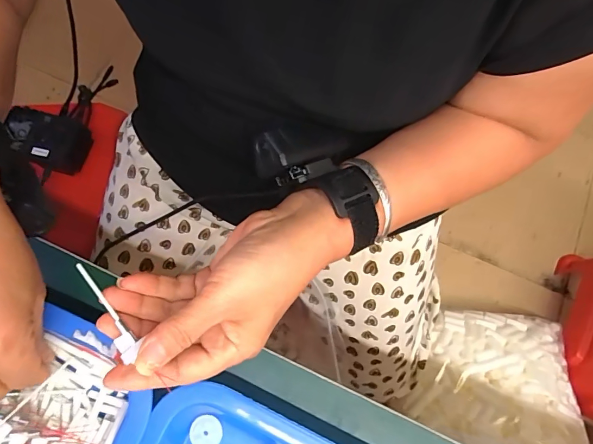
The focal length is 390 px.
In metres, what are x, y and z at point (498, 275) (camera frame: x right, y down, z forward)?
(0.559, 0.147, 1.116)

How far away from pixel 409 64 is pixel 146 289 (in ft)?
0.70

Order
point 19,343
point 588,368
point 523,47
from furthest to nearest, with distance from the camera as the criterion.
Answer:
1. point 588,368
2. point 523,47
3. point 19,343

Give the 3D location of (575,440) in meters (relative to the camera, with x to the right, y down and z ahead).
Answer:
(0.522, 0.411, 0.767)

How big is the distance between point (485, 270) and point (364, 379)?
67.3 centimetres

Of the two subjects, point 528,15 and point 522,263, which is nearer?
point 528,15

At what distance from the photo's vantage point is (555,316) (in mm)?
1089

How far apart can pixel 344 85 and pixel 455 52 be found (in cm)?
6.6

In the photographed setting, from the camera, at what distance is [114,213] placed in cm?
49.4

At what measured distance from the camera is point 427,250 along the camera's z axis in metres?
0.53

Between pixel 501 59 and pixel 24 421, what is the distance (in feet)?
1.23

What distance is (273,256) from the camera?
223mm

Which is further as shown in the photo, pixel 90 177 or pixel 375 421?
pixel 90 177

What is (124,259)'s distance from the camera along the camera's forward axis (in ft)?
1.61

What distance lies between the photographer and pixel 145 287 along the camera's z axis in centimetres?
24.5

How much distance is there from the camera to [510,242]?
3.780 feet

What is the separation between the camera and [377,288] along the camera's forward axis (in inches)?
19.97

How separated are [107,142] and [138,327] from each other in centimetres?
50.4

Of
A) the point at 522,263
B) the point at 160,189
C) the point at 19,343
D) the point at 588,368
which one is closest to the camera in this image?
the point at 19,343

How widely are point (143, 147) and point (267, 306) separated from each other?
13.58 inches

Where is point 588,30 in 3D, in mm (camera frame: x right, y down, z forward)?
(153, -101, 211)

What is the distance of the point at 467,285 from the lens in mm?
1108

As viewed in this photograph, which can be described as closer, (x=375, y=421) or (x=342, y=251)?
(x=342, y=251)
